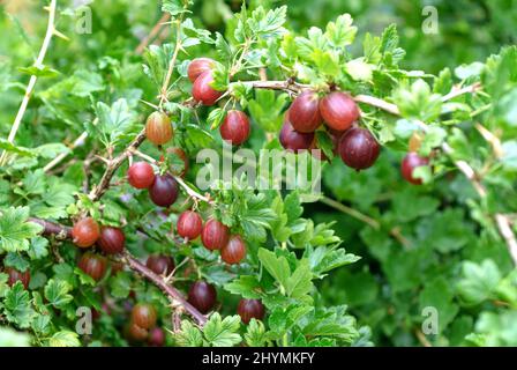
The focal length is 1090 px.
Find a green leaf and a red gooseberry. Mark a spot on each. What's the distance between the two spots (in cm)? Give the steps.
Green leaf: pixel (114, 121), depth ≈ 57.0 cm
Red gooseberry: pixel (359, 148), depth ≈ 48.8 cm
Difference across the image ≈ 12.2 cm
Depth difference = 57.0 - 48.8 = 8.2 cm
Distance = √(difference across the image² + depth difference²) = √(12.2² + 8.2²) = 14.7 cm
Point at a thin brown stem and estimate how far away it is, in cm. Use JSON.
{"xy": [133, 266], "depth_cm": 56.1}
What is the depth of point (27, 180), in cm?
56.6
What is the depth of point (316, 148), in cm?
51.9
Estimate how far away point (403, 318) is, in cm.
71.0
